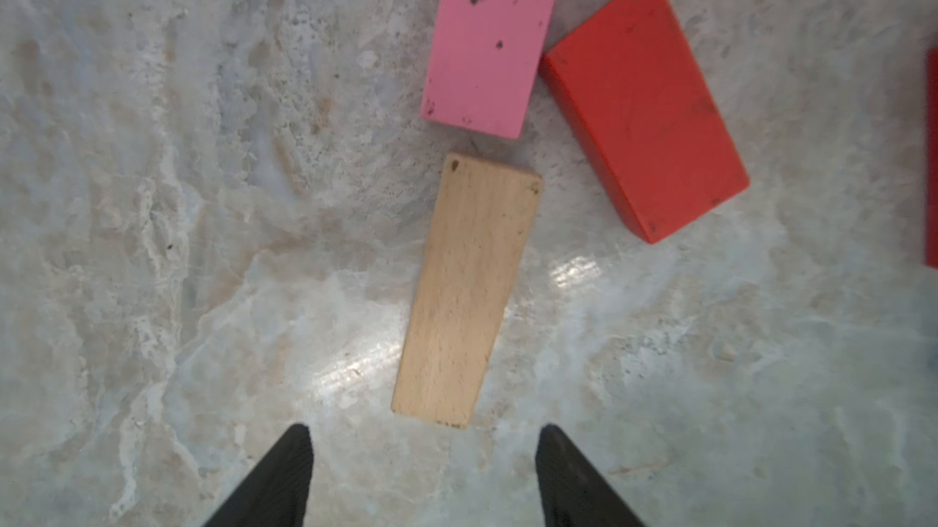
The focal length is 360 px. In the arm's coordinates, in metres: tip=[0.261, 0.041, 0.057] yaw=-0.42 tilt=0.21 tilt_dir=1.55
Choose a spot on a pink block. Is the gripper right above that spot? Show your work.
Pink block: pixel (495, 22)
Spot straight below the gripper: (438, 362)
Offset right in the picture ≈ 0.015 m
Offset up in the picture ≈ 0.100 m
Picture right, in the arm's axes = (cos(yaw), sin(yaw)) = (cos(-0.42), sin(-0.42)) = (0.913, -0.408)
Picture up, in the arm's axes = (-sin(yaw), cos(yaw)) = (0.408, 0.913)
Move = offset right * picture right + offset up * picture up = 0.015 * (0.913, -0.408) + 0.100 * (0.408, 0.913) = (0.054, 0.085) m
Goal = tip + move = (0.261, 0.041) + (0.054, 0.085) = (0.315, 0.126) m
Distance to move = sqrt(0.054^2 + 0.085^2) = 0.101 m
Lined up (within 0.02 m)? 0.101 >= 0.02, so no
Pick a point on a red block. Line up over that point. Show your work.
Red block: pixel (643, 104)
Spot straight below the gripper: (438, 362)
Offset right in the picture ≈ 0.055 m
Offset up in the picture ≈ 0.080 m
Picture right, in the arm's axes = (cos(yaw), sin(yaw)) = (cos(-0.42), sin(-0.42)) = (0.913, -0.408)
Picture up, in the arm's axes = (-sin(yaw), cos(yaw)) = (0.408, 0.913)
Move = offset right * picture right + offset up * picture up = 0.055 * (0.913, -0.408) + 0.080 * (0.408, 0.913) = (0.083, 0.051) m
Goal = tip + move = (0.261, 0.041) + (0.083, 0.051) = (0.344, 0.092) m
Distance to move = sqrt(0.083^2 + 0.051^2) = 0.097 m
Lined up already (within 0.02 m)? 0.097 >= 0.02, so no
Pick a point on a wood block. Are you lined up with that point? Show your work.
Wood block: pixel (467, 290)
Spot straight below the gripper: (438, 362)
Offset right in the picture ≈ 0.009 m
Offset up in the picture ≈ 0.026 m
Picture right, in the arm's axes = (cos(yaw), sin(yaw)) = (cos(-0.42), sin(-0.42)) = (0.913, -0.408)
Picture up, in the arm's axes = (-sin(yaw), cos(yaw)) = (0.408, 0.913)
Move = offset right * picture right + offset up * picture up = 0.009 * (0.913, -0.408) + 0.026 * (0.408, 0.913) = (0.019, 0.020) m
Goal = tip + move = (0.261, 0.041) + (0.019, 0.020) = (0.280, 0.061) m
Distance to move = sqrt(0.019^2 + 0.020^2) = 0.028 m
Lined up (within 0.02 m)? 0.028 >= 0.02, so no
